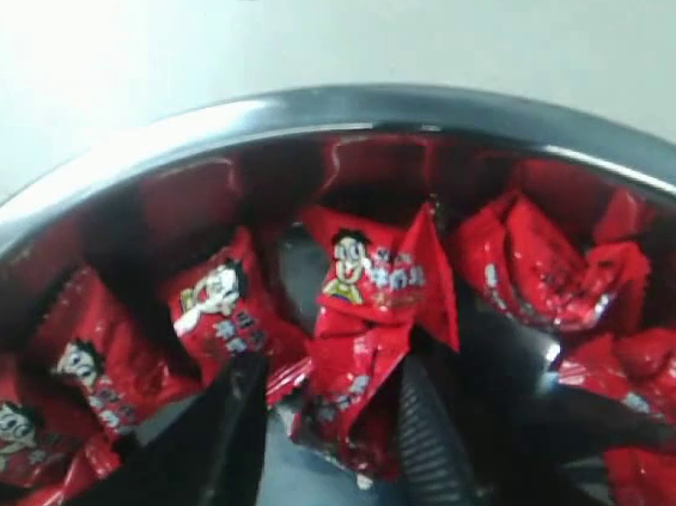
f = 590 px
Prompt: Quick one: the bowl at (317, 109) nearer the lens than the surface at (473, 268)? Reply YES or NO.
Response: YES

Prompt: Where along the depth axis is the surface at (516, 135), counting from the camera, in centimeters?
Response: Somewhere near 9.2 centimeters.

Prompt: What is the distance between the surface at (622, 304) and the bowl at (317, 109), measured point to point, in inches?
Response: That's roughly 2.7 inches.

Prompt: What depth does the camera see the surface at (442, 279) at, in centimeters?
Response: Looks like 11.2 centimeters.

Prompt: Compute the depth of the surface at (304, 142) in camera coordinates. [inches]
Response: Depth: 3.9 inches.

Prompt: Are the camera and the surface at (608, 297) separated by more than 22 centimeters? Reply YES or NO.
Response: NO

